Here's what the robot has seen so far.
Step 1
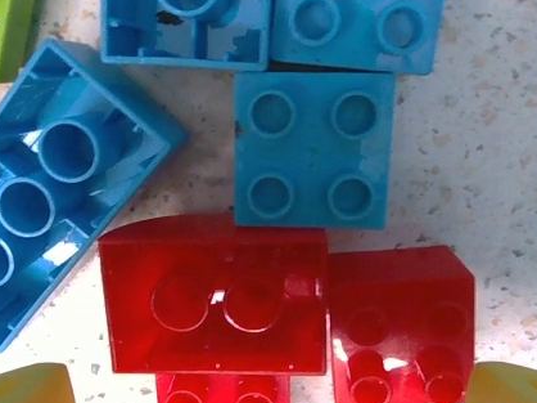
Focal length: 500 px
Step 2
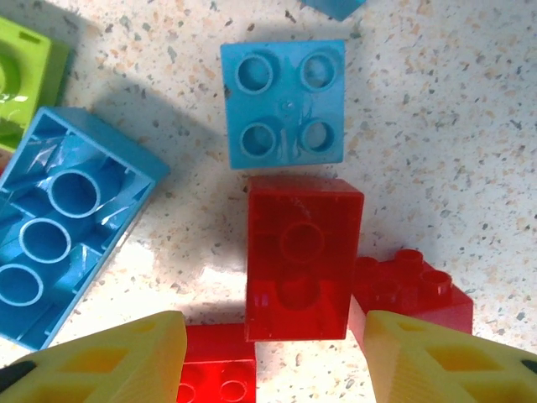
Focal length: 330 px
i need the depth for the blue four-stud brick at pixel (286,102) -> 85 millimetres
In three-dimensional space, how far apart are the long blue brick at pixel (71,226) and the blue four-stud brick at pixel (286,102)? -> 68 millimetres
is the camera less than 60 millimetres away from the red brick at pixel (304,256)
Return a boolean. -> False
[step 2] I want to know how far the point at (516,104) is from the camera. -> 111 millimetres
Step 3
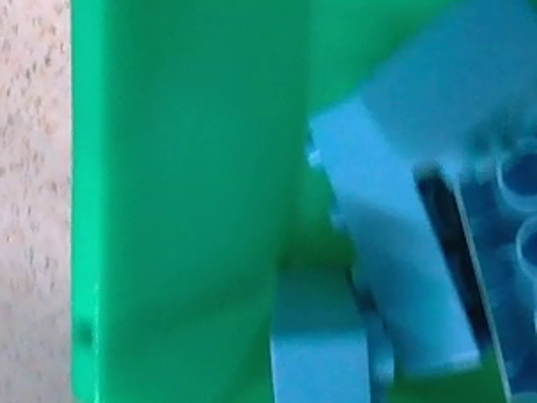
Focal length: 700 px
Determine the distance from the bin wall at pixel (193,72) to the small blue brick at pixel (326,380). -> 74 millimetres
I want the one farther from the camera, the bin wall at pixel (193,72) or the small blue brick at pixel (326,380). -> The bin wall
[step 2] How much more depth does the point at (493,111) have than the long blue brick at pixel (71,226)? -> 21 millimetres
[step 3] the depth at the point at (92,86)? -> 136 millimetres
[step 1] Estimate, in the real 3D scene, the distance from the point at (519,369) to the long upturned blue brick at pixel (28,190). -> 104 millimetres
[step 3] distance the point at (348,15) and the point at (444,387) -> 101 millimetres
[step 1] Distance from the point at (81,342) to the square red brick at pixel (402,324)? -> 86 millimetres
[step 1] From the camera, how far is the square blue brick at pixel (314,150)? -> 101 millimetres
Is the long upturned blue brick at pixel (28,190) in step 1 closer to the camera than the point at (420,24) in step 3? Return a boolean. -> True
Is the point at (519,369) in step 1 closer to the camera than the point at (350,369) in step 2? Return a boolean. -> True
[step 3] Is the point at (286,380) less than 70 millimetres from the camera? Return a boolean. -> False
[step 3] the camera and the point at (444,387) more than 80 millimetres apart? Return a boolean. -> True
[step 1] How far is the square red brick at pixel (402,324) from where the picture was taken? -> 109 millimetres
